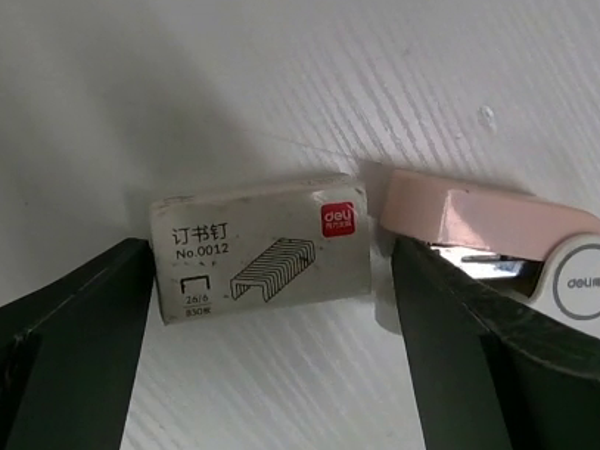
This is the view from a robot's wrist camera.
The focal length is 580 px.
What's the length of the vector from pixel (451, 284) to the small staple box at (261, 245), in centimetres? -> About 5.2 centimetres.
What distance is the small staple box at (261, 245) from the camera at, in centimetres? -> About 14.3 centimetres.
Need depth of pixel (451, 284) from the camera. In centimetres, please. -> About 10.8 centimetres.
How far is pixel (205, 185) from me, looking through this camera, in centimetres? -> About 15.2 centimetres.
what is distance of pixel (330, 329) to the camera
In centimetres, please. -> About 17.1 centimetres.
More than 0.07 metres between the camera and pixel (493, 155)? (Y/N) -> Y.
